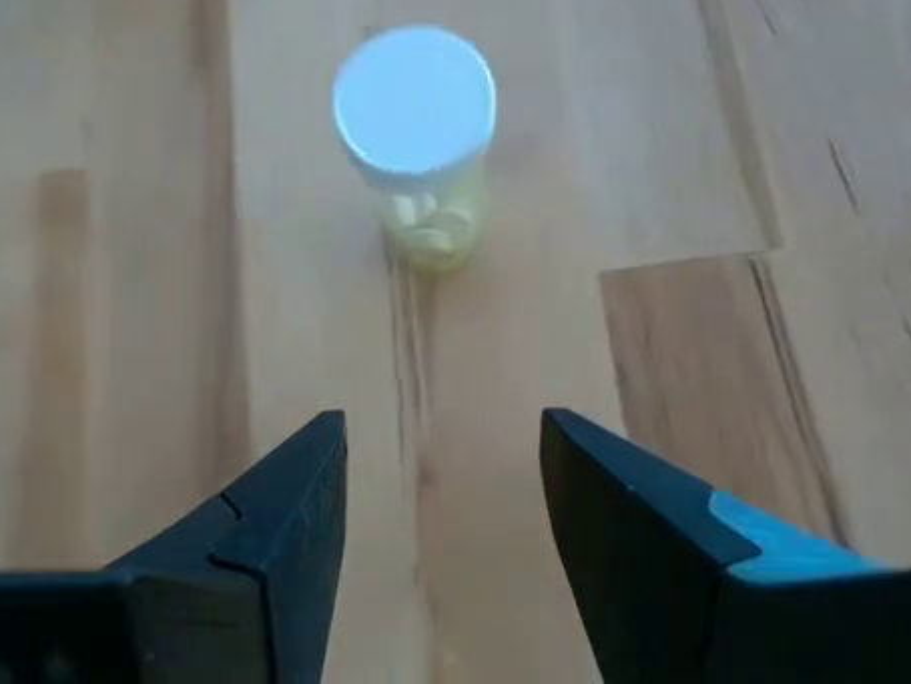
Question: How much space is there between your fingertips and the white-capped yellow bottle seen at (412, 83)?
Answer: around 0.058 metres

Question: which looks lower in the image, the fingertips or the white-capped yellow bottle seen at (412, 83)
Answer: the fingertips

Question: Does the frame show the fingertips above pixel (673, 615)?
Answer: yes

